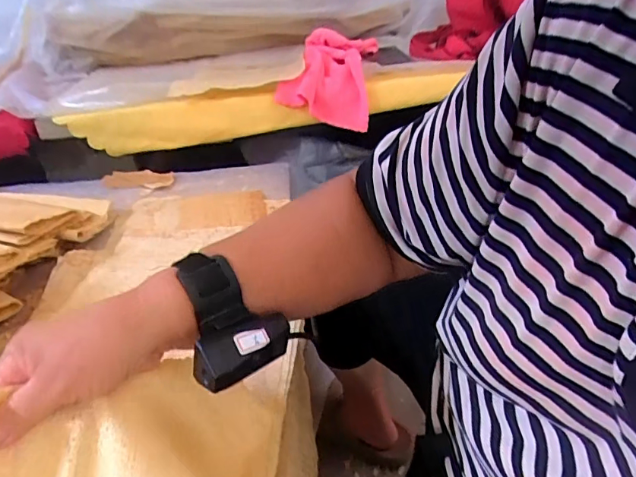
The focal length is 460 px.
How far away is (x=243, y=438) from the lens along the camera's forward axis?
0.366 metres

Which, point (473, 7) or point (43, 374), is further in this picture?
point (473, 7)

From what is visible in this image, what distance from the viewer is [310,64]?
0.854 metres

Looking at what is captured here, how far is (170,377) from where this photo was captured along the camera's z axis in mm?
349

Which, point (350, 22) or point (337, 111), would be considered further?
point (350, 22)

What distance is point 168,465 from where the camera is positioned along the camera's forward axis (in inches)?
11.95

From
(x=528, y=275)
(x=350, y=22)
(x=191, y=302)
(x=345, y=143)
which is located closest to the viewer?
(x=528, y=275)

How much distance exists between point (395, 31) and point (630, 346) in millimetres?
971

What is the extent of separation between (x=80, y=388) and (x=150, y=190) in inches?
22.49

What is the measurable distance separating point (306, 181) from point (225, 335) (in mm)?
950

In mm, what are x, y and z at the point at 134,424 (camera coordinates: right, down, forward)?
(-122, 123, 306)

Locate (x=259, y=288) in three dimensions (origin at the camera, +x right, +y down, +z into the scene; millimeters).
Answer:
(-44, 38, 348)

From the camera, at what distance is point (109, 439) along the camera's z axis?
0.296m

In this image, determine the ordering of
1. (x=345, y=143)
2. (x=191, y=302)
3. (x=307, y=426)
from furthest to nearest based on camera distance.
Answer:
(x=345, y=143), (x=307, y=426), (x=191, y=302)

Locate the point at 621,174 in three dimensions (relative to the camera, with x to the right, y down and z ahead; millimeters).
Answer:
(141, -30, 215)

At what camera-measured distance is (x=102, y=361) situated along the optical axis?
292mm

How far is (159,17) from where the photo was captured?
1017 millimetres

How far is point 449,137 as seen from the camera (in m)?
0.307

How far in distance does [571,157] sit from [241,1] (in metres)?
0.922

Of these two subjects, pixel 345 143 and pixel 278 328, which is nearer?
pixel 278 328

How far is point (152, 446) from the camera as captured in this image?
30.5 centimetres

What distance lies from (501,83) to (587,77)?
5.0 centimetres

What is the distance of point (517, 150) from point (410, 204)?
8.9 cm
